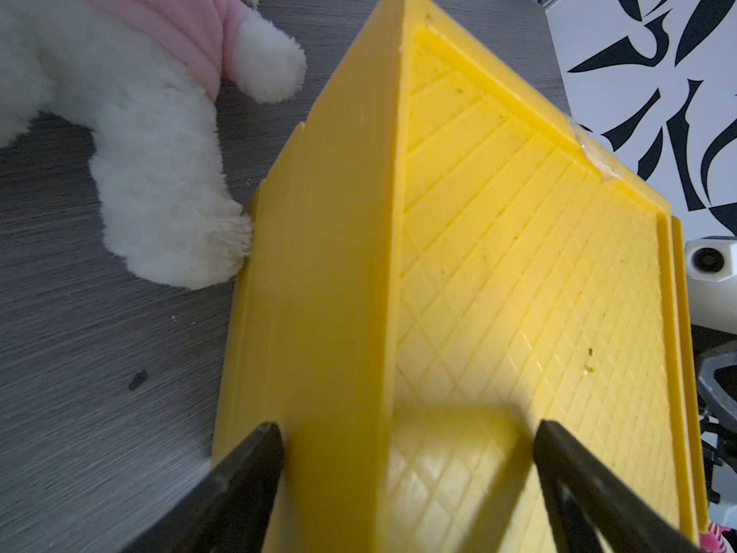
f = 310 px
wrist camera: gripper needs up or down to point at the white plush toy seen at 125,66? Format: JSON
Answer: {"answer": "up"}
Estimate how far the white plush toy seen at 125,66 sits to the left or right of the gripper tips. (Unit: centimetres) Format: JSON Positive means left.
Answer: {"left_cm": 14.5}
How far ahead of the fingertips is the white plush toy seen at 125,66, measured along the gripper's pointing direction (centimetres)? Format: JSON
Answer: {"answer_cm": 12.6}
